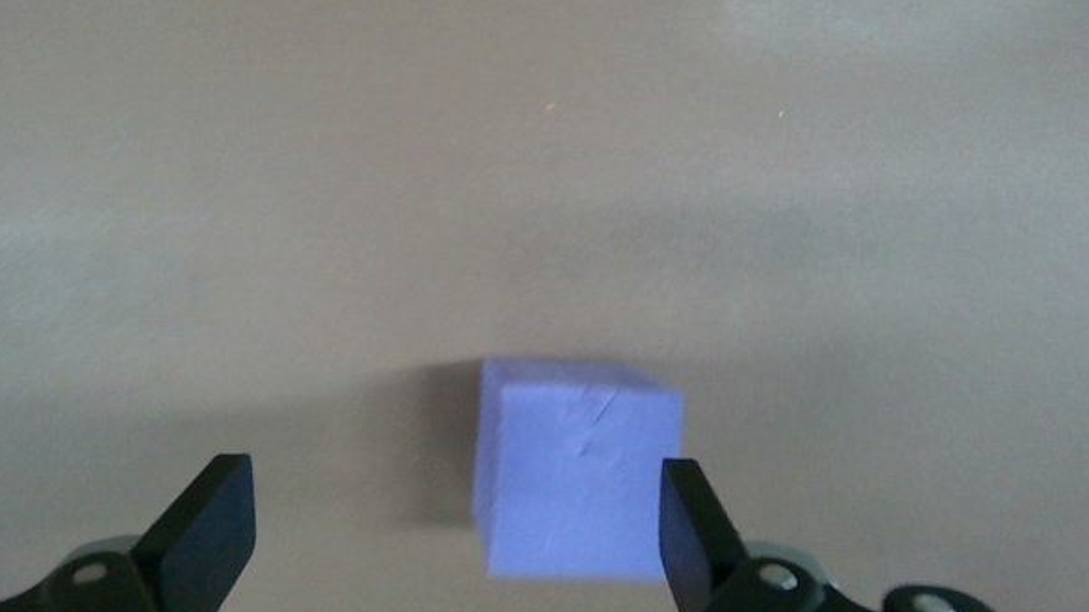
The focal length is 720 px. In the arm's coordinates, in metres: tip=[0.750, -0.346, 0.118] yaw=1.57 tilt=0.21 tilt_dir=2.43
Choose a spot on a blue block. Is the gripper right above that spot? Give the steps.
Blue block: pixel (576, 434)
Where the gripper would land: (434, 408)
Gap right in the picture: about 0.043 m
Gap up in the picture: about 0.000 m
Picture right, in the arm's axes = (cos(yaw), sin(yaw)) = (cos(1.57), sin(1.57)) = (0.001, 1.000)
Picture up, in the arm's axes = (-sin(yaw), cos(yaw)) = (-1.000, 0.001)
Move = gap right * picture right + gap up * picture up = 0.043 * (0.001, 1.000) + 0.000 * (-1.000, 0.001) = (0.000, 0.043) m
Goal = tip + move = (0.750, -0.346) + (0.000, 0.043) = (0.750, -0.303) m
Length of the move = sqrt(0.000^2 + 0.043^2) = 0.043 m
Lined up (within 0.02 m)? 0.043 >= 0.02, so no
